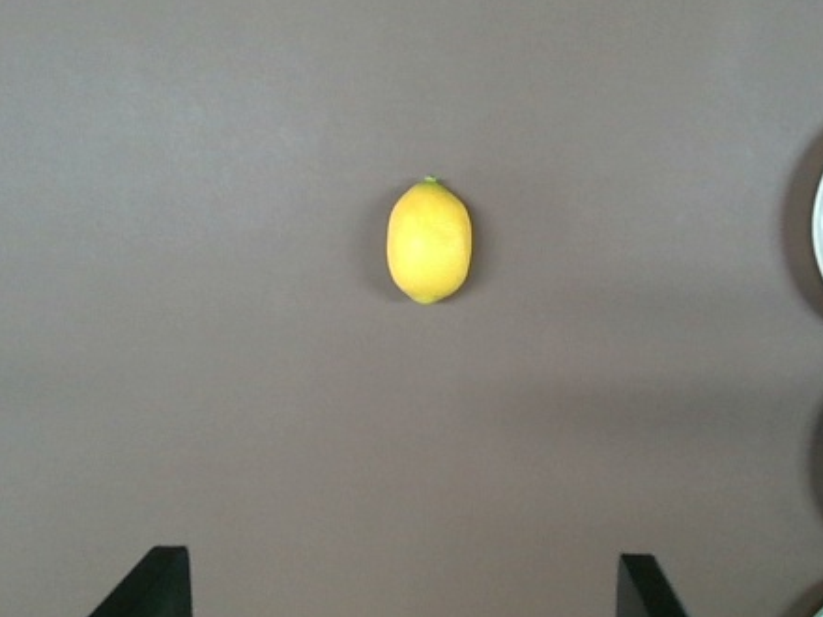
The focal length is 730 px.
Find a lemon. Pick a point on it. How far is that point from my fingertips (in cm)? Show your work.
Where the fingertips would meet: pixel (405, 588), depth ≈ 16.4 cm
Lemon: pixel (431, 221), depth ≈ 51.0 cm
Ahead = object depth - fingertip depth = 51.0 - 16.4 = 34.6 cm
Right of the fingertips ≈ -0.4 cm
Down from the fingertips ≈ -12.8 cm
Total distance = √(ahead² + right² + down²) = √(34.6² + (-0.4)² + (-12.8)²) = 36.9 cm
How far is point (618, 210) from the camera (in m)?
0.570
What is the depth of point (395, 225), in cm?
52.0
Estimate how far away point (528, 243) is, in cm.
57.2
